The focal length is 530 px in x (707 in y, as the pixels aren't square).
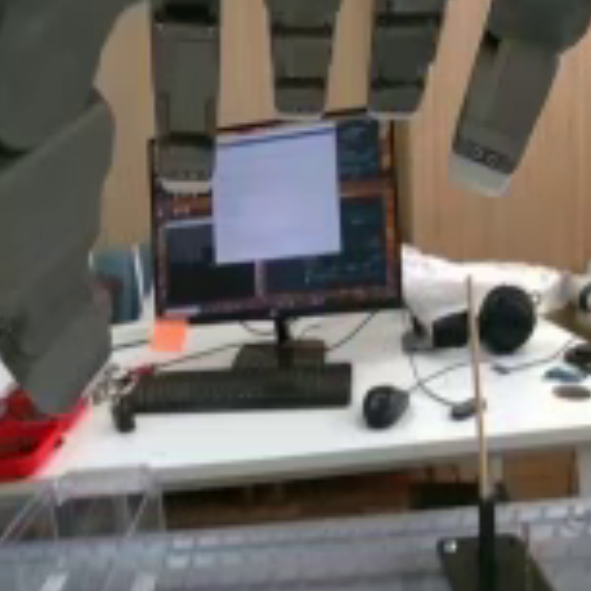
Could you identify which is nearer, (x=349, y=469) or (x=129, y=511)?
(x=129, y=511)

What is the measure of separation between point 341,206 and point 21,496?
2.307 feet

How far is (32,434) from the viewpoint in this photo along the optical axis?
2.847 ft

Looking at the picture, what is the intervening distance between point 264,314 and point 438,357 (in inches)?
14.17

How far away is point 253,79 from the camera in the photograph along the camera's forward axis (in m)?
2.621

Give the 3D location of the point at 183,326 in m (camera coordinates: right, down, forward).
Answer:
(-0.243, 0.050, 1.134)

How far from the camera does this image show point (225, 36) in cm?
259.6

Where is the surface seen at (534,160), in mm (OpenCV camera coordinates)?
(1132, -484, 2556)

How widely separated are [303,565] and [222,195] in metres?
0.782

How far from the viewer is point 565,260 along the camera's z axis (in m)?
2.615

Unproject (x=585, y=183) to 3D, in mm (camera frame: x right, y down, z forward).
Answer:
(1384, -405, 2590)

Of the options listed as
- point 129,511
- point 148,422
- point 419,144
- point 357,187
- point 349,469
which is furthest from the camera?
point 419,144

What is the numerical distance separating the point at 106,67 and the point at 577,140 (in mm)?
2312

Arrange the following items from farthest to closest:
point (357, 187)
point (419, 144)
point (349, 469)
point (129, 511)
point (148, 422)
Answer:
point (419, 144), point (357, 187), point (148, 422), point (349, 469), point (129, 511)

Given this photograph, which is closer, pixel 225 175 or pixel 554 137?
pixel 225 175

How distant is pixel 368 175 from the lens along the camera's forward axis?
1.090 metres

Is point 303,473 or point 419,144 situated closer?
point 303,473

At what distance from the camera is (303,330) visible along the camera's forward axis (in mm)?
1325

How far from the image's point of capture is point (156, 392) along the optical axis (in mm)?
1009

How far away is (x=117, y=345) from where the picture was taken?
4.505 ft

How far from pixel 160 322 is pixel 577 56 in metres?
2.309

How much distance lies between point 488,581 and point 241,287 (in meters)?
0.791

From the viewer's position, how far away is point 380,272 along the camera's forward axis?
1.087 metres
